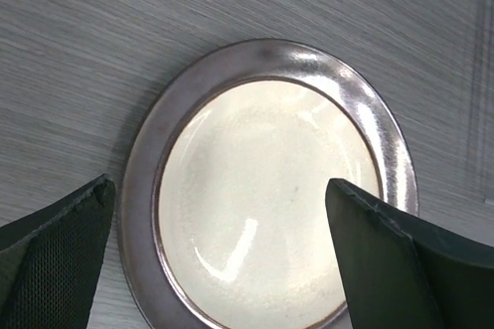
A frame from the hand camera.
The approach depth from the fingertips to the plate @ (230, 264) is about 17 mm.
